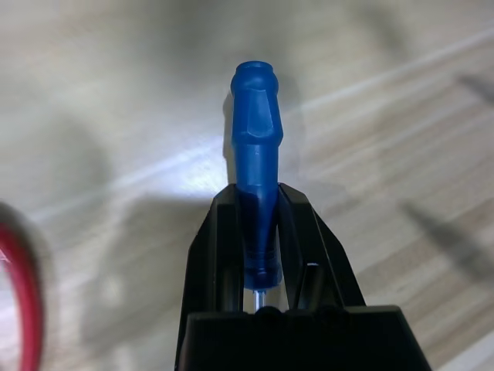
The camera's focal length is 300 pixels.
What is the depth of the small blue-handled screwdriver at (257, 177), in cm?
11.8
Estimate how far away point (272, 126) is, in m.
0.12
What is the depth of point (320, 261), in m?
0.08
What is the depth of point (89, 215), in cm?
14.0
